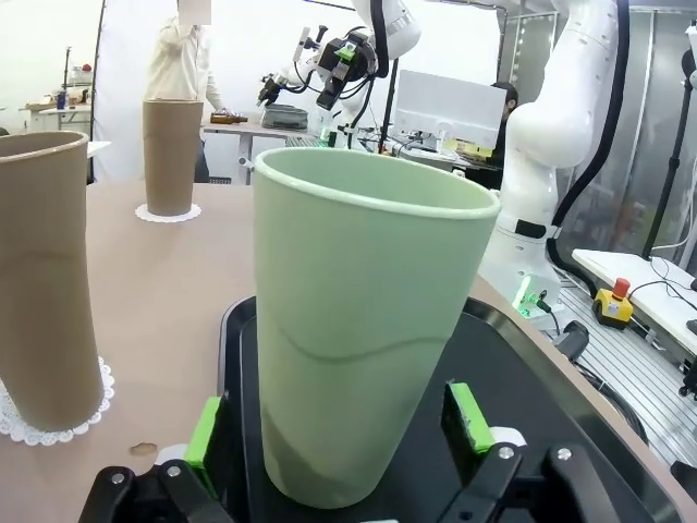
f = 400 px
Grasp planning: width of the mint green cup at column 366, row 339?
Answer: 0.069 m
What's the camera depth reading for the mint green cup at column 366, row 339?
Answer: 0.114 m
